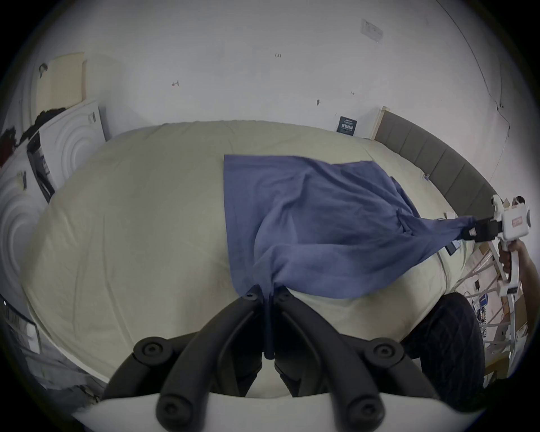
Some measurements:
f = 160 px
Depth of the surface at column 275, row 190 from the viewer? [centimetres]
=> About 34.0 cm from the camera.
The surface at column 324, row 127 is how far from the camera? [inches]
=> I'd say 42.9 in.
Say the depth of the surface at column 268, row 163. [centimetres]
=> Looks like 42.1 cm.
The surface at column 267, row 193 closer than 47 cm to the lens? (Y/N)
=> Y
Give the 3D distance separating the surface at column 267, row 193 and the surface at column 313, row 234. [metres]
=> About 0.128 m apart.
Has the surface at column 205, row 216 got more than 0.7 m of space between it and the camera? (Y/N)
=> N
